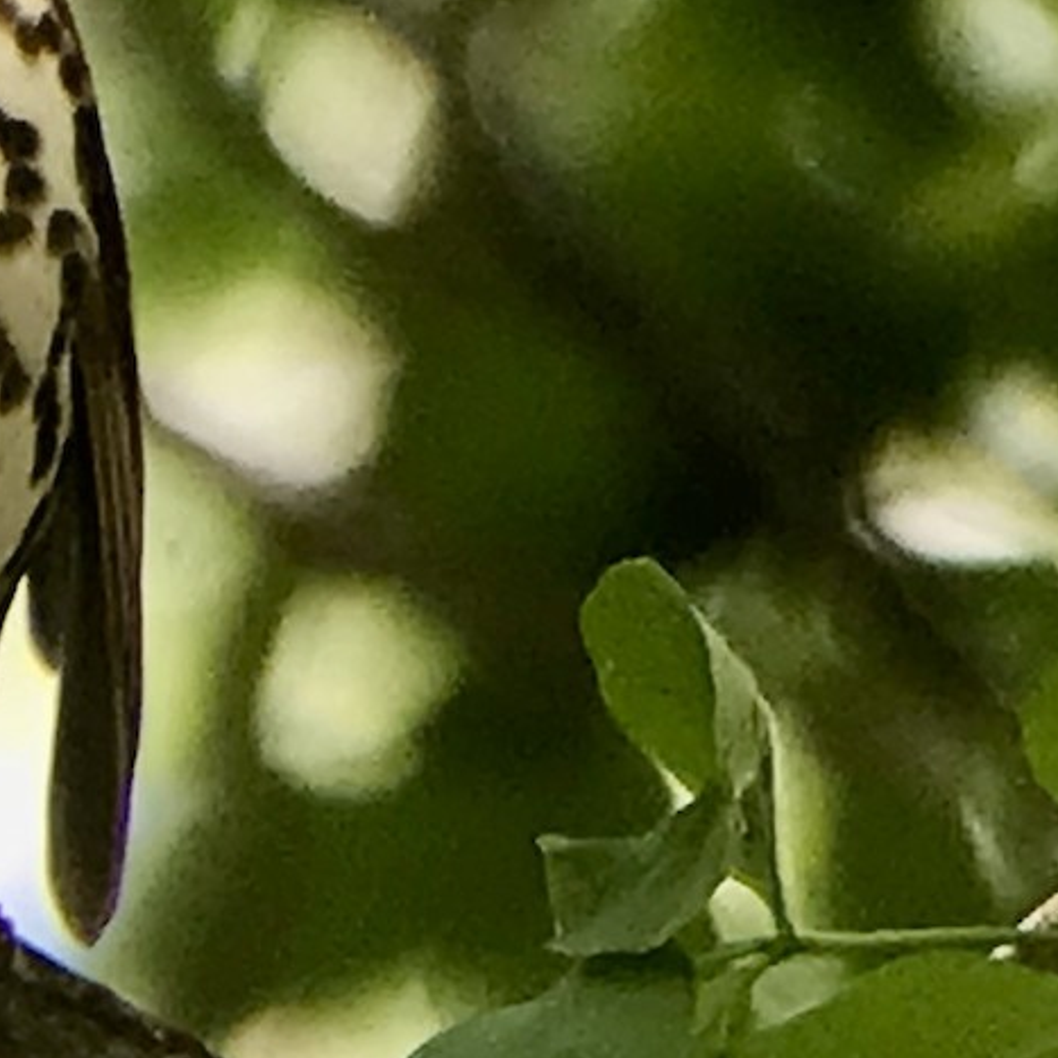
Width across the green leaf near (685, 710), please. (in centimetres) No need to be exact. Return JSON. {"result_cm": 3}
